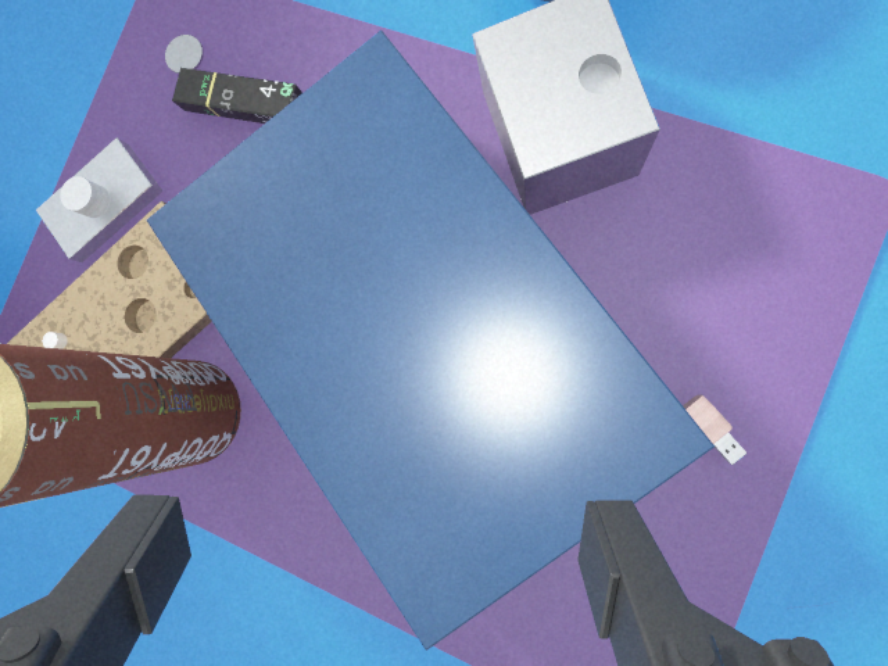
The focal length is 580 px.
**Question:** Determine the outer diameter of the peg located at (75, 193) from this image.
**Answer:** 1.8 cm.

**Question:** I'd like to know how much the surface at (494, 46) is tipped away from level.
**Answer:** 0 deg.

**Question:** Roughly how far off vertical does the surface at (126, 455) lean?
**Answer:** 0 deg.

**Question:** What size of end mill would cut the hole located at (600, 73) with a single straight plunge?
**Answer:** 1.7 cm.

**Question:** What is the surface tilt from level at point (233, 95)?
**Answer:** 0 deg.

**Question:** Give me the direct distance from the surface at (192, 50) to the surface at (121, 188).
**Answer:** 8.6 cm.

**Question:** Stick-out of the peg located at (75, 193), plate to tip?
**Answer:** 1.3 cm.

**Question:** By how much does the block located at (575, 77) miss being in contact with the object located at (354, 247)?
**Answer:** 1.0 cm.

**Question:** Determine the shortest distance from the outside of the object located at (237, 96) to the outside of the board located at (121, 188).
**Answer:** 3.7 cm.

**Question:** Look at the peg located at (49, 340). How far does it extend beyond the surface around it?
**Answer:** 0.7 cm.

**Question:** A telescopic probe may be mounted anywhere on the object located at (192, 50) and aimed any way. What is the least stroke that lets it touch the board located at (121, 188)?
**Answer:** 4.8 cm.

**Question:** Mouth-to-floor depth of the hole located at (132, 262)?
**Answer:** 0.9 cm.

